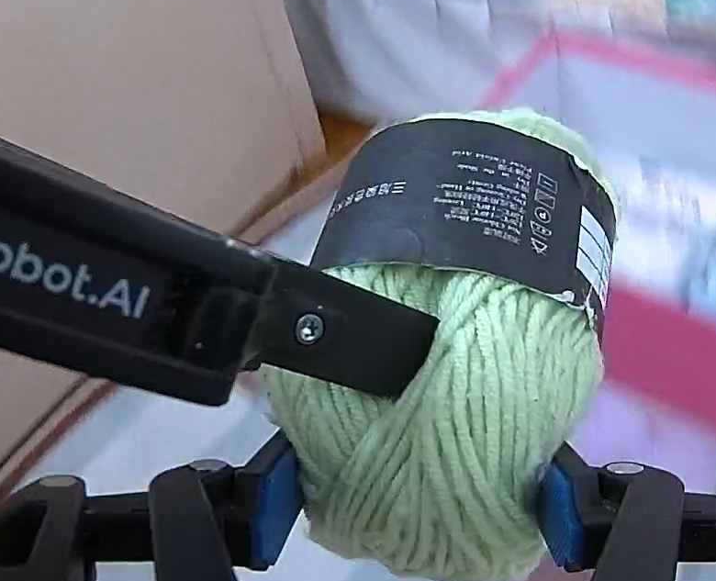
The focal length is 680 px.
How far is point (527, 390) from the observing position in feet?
0.374

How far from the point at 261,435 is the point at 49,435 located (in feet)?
0.572

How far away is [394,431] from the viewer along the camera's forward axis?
114 millimetres

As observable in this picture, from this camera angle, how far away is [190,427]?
1.489 ft

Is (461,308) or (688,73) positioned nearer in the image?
(461,308)

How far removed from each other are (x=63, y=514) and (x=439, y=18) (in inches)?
20.96

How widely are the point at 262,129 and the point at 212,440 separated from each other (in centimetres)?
25.3

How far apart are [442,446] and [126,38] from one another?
15.66 inches

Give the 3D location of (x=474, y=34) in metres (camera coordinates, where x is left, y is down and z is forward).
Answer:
(-0.094, -0.212, 0.533)

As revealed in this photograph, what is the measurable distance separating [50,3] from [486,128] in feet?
1.135

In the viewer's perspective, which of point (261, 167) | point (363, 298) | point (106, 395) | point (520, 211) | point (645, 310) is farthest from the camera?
point (261, 167)

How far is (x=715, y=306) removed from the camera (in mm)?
397

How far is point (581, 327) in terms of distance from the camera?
122 millimetres

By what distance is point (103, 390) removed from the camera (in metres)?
0.490

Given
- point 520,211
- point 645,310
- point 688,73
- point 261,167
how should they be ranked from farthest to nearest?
point 261,167 → point 688,73 → point 645,310 → point 520,211

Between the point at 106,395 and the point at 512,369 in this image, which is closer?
the point at 512,369

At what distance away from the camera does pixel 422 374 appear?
114 millimetres

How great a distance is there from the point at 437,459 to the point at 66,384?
1.468ft

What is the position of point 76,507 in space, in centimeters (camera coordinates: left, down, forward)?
(3.8, 2.9, 8.3)

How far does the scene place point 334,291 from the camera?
9.6 cm

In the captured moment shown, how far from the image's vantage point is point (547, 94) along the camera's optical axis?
497 millimetres

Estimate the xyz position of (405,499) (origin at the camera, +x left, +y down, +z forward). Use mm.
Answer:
(-8, 36, 114)

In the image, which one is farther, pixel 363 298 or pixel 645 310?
pixel 645 310
